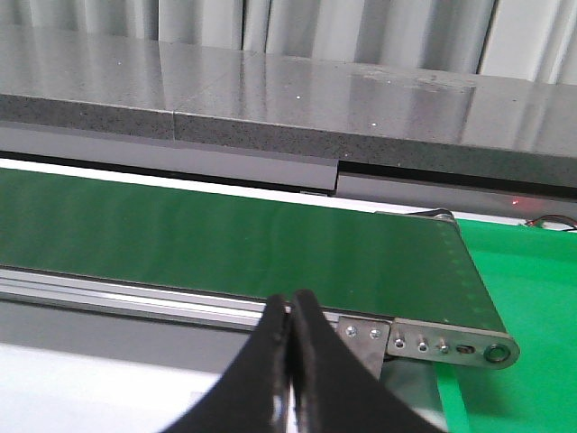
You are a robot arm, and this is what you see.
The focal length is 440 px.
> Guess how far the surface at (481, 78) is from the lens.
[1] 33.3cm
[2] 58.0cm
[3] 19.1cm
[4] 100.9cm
4
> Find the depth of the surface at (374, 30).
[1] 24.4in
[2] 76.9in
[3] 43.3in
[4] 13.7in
3
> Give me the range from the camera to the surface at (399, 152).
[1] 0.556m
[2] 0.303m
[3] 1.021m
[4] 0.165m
1
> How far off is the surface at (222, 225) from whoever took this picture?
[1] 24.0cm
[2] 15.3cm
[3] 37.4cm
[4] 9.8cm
3
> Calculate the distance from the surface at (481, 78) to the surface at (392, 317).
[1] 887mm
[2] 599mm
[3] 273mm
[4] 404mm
1
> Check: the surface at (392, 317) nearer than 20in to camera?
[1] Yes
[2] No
1
